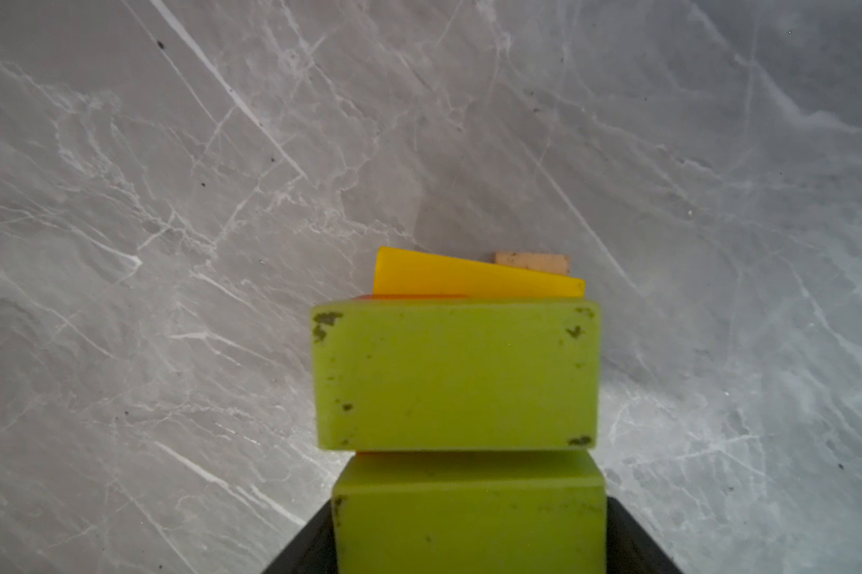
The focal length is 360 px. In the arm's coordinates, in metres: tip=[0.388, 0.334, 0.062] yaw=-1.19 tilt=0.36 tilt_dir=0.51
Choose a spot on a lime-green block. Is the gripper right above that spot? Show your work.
Lime-green block: at (470, 539)
Going straight down, the gripper lands at: (467, 517)
Gap right in the picture ≈ 0.001 m
Gap up in the picture ≈ 0.005 m (measured parallel to the ground, though from here the point appears below the landing spot)
Picture right, in the arm's axes = (cos(yaw), sin(yaw)) = (cos(-1.19), sin(-1.19)) = (0.372, -0.928)
Picture up, in the arm's axes = (-sin(yaw), cos(yaw)) = (0.928, 0.372)
Move = gap right × picture right + gap up × picture up = 0.001 × (0.372, -0.928) + 0.005 × (0.928, 0.372) = (0.005, 0.001) m
New position = tip + move = (0.388, 0.334) + (0.005, 0.001) = (0.393, 0.335) m
Length of the move = √(0.005² + 0.001²) = 0.005 m
Lined up (within 0.02 m)? 0.005 < 0.02, so yes
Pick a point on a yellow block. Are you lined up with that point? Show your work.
Yellow block: at (470, 278)
Going straight down, the gripper lands at: (467, 517)
Gap right in the picture ≈ 0.000 m
Gap up in the picture ≈ 0.057 m
Picture right, in the arm's axes = (cos(yaw), sin(yaw)) = (cos(-1.19), sin(-1.19)) = (0.372, -0.928)
Picture up, in the arm's axes = (-sin(yaw), cos(yaw)) = (0.928, 0.372)
Move = gap right × picture right + gap up × picture up = 0.000 × (0.372, -0.928) + 0.057 × (0.928, 0.372) = (0.053, 0.021) m
New position = tip + move = (0.388, 0.334) + (0.053, 0.021) = (0.441, 0.355) m
Length of the move = √(0.053² + 0.021²) = 0.057 m
Lined up (within 0.02 m)? 0.057 ≥ 0.02, so no
